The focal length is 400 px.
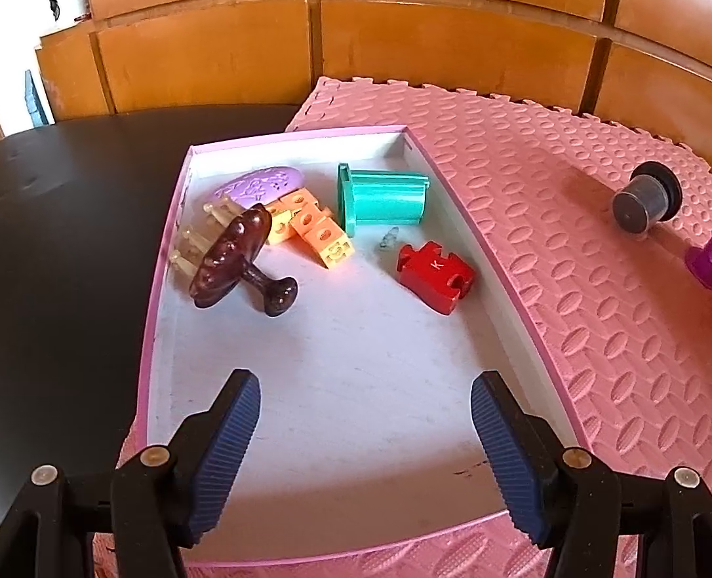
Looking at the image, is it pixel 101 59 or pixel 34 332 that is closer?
pixel 34 332

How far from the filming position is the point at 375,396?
0.192 meters

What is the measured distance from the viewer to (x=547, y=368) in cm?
17.4

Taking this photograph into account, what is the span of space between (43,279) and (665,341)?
49.9 cm

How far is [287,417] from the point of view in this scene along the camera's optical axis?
18.3 centimetres

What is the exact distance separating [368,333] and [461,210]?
10.1 centimetres

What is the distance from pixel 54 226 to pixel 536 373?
0.448 m

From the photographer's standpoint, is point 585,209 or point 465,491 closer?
point 465,491

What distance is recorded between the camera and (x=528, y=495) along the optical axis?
0.228 feet

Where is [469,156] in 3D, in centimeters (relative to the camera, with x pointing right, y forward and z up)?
(10.5, 35.2, 12.3)

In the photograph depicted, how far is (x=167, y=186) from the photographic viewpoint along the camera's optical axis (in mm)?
365

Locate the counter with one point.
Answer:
(6, 258)

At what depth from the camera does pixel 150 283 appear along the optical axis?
0.272m

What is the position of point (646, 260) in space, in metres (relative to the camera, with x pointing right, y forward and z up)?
(0.238, 0.268, 0.020)

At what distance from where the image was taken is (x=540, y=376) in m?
0.179

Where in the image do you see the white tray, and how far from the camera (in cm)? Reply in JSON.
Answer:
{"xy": [505, 330], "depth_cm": 20.9}

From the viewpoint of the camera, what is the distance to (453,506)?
156 mm

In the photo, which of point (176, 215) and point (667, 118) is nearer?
point (176, 215)

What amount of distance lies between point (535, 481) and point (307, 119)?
1.313ft
